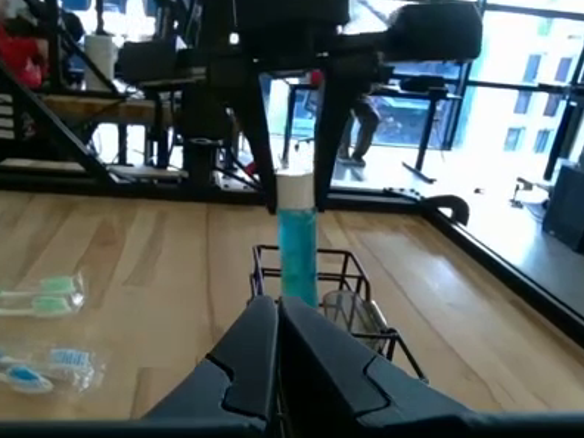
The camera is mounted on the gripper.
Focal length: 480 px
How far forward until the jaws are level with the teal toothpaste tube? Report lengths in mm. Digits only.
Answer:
150
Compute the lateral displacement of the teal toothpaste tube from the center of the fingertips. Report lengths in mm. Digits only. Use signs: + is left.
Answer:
-20
